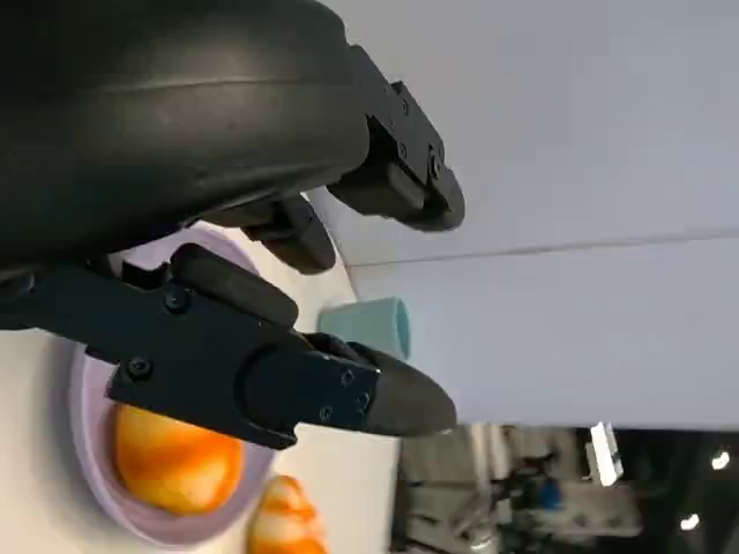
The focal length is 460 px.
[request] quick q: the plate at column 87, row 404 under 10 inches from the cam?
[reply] yes
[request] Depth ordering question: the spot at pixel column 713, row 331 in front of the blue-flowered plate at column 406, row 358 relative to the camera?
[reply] I can't answer that: there isn't a blue-flowered plate in the photo.
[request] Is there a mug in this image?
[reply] yes
